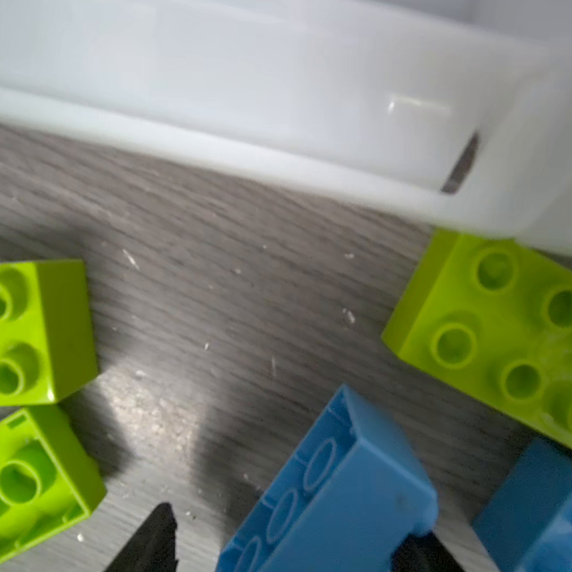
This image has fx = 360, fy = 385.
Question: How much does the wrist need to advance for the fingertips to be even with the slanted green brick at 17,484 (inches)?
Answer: 0.4 in

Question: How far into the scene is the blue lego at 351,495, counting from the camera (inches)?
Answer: 2.8 in

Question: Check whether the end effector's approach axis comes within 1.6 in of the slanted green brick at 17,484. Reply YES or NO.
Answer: NO

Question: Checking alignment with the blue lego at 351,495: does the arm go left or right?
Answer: right

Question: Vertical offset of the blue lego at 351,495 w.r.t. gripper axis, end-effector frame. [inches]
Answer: 1.0 in up

